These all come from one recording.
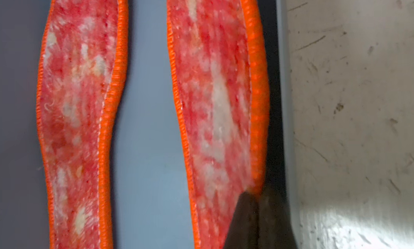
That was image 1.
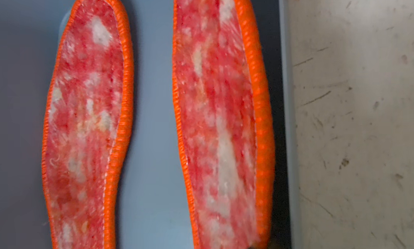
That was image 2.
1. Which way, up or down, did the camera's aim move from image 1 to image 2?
Up
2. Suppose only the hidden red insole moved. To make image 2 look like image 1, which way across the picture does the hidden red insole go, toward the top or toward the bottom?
Toward the top
